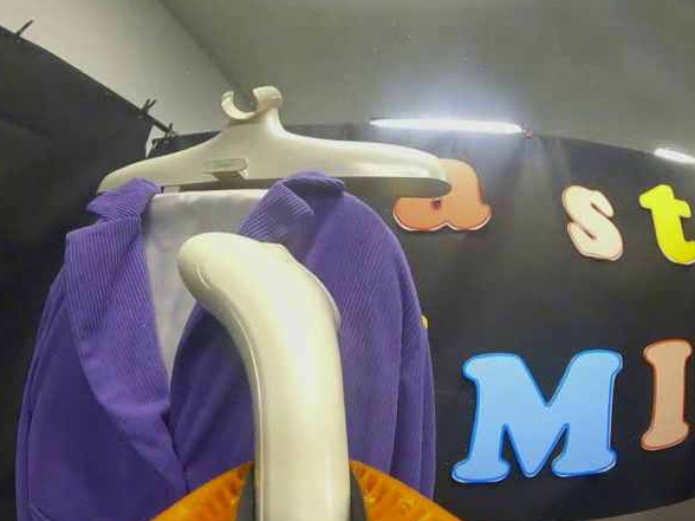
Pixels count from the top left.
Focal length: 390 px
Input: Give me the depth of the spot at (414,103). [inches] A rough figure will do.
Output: approx. 113 in
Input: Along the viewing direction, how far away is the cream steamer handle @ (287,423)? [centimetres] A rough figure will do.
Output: approx. 11 cm
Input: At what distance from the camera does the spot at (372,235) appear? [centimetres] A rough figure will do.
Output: approx. 29 cm
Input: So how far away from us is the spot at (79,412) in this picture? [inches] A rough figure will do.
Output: approx. 9 in
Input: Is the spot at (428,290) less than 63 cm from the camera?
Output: no
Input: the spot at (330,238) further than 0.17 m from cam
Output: yes
